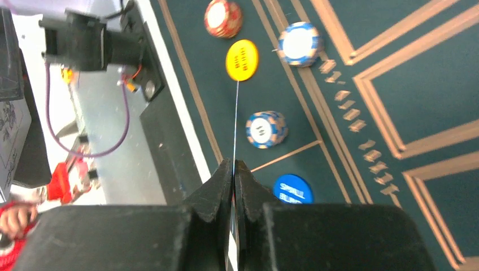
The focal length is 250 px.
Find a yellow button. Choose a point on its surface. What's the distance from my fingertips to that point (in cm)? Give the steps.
Where the fingertips would meet: pixel (232, 165), depth ≈ 14.9 cm
Yellow button: pixel (242, 56), depth ≈ 30.0 cm
Ahead = object depth − fingertip depth = 30.0 − 14.9 = 15.1 cm
Right of the fingertips ≈ 0.8 cm
Down from the fingertips ≈ -11.5 cm
Total distance = √(ahead² + right² + down²) = √(15.1² + 0.8² + (-11.5)²) = 19.0 cm
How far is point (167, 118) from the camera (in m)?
0.444
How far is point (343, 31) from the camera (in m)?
0.221
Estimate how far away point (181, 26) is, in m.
0.385
